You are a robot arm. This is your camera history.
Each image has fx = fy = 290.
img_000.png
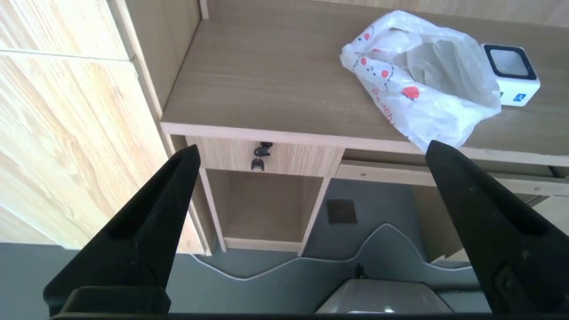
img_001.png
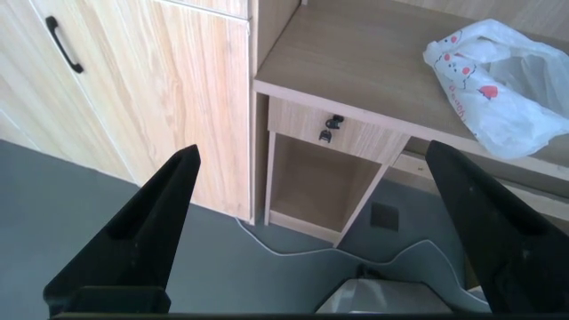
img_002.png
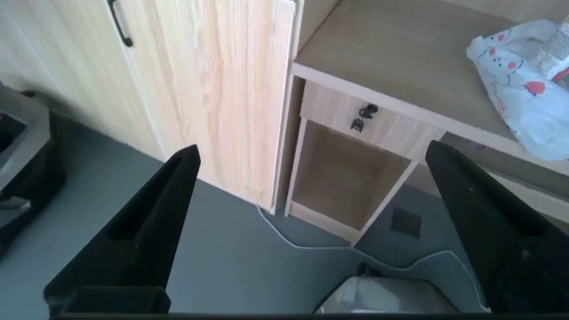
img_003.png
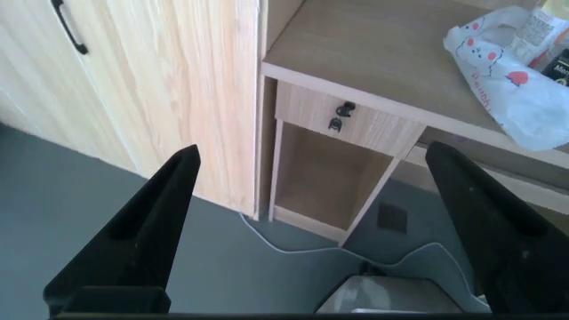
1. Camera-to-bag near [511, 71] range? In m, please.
0.448 meters
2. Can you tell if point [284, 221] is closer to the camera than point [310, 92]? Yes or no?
no
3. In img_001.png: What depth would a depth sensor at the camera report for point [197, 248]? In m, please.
1.052 meters
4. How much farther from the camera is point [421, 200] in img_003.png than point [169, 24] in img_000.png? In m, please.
0.695 meters
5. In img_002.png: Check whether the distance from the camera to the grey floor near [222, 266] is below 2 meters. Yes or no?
yes
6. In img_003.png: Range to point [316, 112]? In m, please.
0.595 meters
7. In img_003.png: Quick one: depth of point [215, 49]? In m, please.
0.550 meters
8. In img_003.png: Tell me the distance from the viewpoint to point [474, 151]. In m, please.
0.590 meters
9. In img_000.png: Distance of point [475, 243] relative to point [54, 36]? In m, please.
0.484 meters
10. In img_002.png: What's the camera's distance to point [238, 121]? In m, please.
0.767 meters
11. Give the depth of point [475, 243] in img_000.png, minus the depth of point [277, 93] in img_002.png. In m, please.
-0.554 meters
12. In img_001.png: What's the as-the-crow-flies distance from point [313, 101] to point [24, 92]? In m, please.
0.841 meters
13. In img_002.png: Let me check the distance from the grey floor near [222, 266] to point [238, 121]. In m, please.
0.529 meters
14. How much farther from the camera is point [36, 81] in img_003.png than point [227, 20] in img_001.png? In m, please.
0.340 meters
